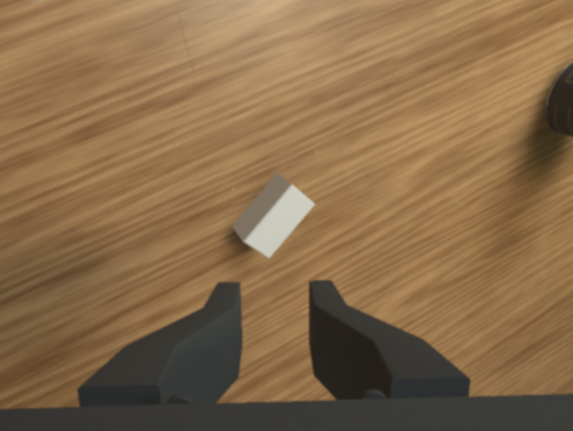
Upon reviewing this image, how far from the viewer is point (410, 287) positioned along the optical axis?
1.135 feet

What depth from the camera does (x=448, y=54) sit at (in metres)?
0.272

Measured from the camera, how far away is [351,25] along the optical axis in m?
0.238

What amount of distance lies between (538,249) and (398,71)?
237 millimetres

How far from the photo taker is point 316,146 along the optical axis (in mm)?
259

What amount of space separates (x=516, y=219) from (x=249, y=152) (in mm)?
245

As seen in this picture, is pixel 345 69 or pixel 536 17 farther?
pixel 536 17

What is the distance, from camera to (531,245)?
0.390m

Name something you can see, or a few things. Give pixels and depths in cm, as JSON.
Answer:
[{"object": "block", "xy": [273, 216], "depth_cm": 24.2}]

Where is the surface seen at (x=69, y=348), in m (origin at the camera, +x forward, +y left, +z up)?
(0.246, 0.119, -0.073)

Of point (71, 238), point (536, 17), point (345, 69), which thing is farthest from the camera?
point (536, 17)

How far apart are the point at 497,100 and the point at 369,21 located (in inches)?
4.69

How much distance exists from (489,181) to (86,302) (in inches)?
11.15

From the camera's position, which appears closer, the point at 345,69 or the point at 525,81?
the point at 345,69

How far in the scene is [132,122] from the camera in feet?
0.696

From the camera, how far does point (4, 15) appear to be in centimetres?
17.6

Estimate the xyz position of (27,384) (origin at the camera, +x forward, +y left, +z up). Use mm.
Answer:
(245, 141, -92)

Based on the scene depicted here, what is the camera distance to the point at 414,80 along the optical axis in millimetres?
269
